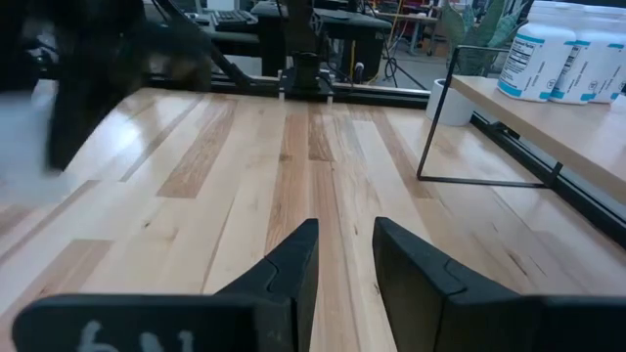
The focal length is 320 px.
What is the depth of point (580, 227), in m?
0.389
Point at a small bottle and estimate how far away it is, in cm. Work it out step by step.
Position in the image: (544, 40)
Edge pixels: (515, 37), (565, 60)
Span in pixels = sqrt((565 - 515)^2 + (60 - 37)^2) = 55 px
True span ≈ 4.9 cm
Distance = focal length * true span / span in pixels = 320 * 4.9 / 55 = 28.5 cm
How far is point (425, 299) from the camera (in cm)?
6.5
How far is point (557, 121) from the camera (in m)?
0.256
